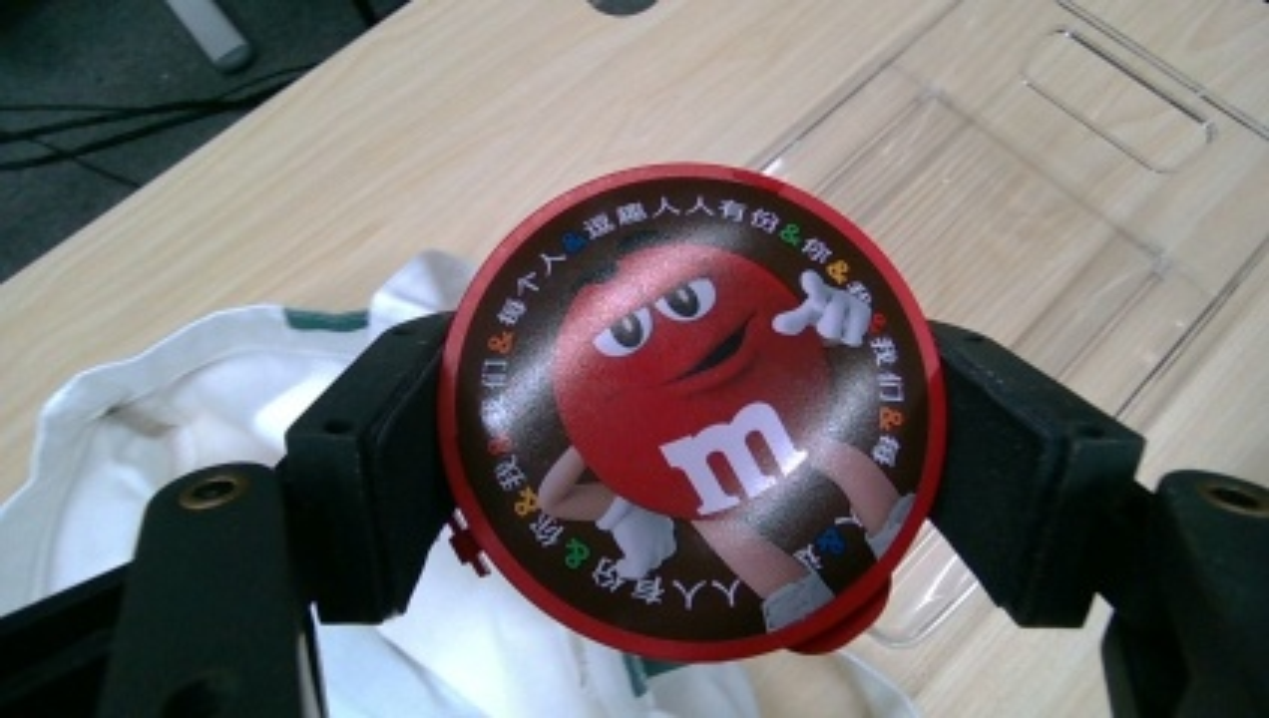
Hey, how wide's the cartoon candy lid at column 692, row 381? Round it. Tell me briefly.
Answer: Around 6 cm across.
Give the depth of the cartoon candy lid at column 692, row 381 relative to the camera. Round it. Tell me briefly.
Answer: 8 cm, roughly.
